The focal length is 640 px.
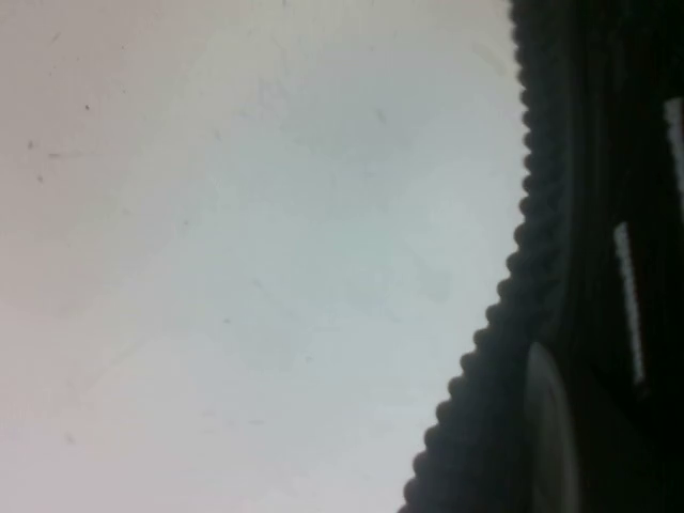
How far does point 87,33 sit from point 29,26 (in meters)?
0.03

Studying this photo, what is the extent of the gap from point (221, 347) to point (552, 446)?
26.4 centimetres

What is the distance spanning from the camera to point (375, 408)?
0.35m

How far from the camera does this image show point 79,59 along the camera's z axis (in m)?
0.31

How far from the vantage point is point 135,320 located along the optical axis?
0.32 meters

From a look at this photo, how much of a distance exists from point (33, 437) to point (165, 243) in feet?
0.37

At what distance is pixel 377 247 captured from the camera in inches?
13.84

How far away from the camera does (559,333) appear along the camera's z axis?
0.11 m

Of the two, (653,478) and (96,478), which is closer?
(653,478)

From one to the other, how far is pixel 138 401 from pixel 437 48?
0.24 meters

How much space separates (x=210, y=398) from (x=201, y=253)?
7.4 cm

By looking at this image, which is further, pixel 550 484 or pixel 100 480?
pixel 100 480

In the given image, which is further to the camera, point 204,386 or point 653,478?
point 204,386

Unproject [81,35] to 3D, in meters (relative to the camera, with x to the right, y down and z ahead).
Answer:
(-0.122, -0.110, 0.314)

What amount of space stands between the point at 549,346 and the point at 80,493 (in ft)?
0.91

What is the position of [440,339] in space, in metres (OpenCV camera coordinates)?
(0.061, 0.043, 0.361)

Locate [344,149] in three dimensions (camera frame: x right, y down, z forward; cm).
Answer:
(0.6, -6.2, 34.6)

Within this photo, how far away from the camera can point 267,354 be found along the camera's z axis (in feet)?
1.11

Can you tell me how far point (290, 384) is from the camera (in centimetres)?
34.1

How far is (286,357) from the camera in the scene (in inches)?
13.41

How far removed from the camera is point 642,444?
0.284ft
